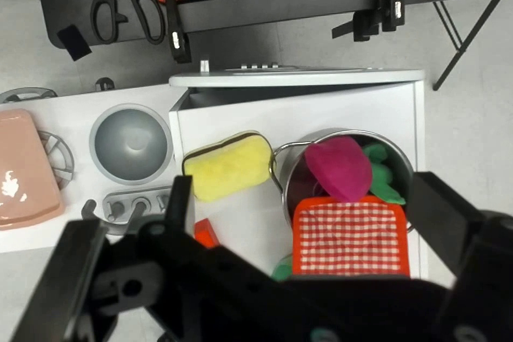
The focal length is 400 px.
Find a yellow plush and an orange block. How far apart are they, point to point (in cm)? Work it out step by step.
Yellow plush: pixel (228, 165), depth ≈ 35.8 cm
Orange block: pixel (205, 233), depth ≈ 39.8 cm
Difference across the image ≈ 7.4 cm
Depth difference = 39.8 - 35.8 = 4.0 cm
Distance = √(difference across the image² + depth difference²) = √(7.4² + 4.0²) = 8.4 cm
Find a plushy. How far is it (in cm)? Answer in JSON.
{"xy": [340, 169], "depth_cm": 33.0}
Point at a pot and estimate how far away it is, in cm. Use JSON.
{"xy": [397, 155], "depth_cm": 35.3}
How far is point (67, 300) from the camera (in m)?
0.09
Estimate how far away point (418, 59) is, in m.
1.18
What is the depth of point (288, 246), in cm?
42.6
